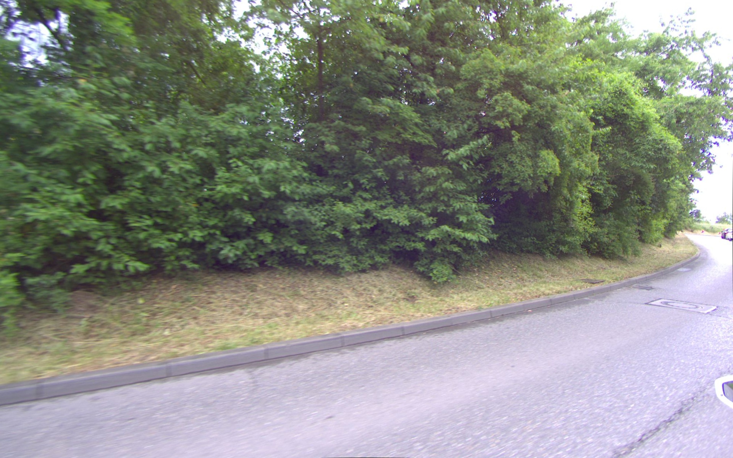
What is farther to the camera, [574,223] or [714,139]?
[714,139]

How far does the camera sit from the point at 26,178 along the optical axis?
16.8 ft

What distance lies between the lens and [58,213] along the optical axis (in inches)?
187

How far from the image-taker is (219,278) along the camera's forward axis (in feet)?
21.0

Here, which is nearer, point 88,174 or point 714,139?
point 88,174

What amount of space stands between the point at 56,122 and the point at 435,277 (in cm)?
706

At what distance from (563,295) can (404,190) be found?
410cm

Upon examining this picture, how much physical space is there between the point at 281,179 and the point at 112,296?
3019 millimetres

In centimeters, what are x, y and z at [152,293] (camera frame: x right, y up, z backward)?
(-329, -90, -569)

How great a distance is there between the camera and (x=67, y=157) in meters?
5.00

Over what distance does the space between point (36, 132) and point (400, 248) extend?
22.1 ft

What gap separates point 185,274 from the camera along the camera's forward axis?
6.19 metres

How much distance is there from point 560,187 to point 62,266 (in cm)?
1108

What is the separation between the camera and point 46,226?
4.73m

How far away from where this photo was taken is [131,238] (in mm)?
5597

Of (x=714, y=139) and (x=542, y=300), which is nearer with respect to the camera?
(x=542, y=300)

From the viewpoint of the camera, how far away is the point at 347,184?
7.49 metres

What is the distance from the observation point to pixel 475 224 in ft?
27.0

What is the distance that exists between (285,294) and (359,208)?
219cm

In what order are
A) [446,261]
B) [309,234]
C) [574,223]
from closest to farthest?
[309,234], [446,261], [574,223]

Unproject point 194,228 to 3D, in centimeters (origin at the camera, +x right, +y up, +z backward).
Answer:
(-275, 4, -589)

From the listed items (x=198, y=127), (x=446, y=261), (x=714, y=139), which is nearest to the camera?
(x=198, y=127)

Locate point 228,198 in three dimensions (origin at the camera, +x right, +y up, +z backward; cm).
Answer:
(-246, 56, -654)
